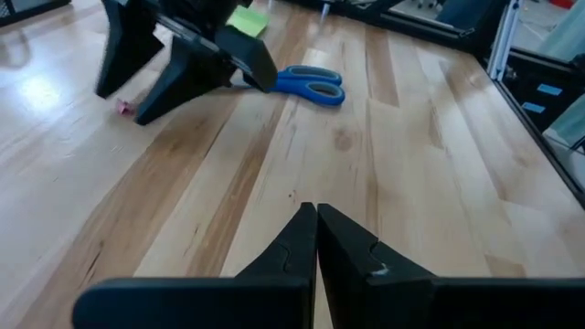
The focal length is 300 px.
gripper-frame vertical shift to the scissors (inches): up: 1.2
tool tip to the scissors along axis (inches): 9.9
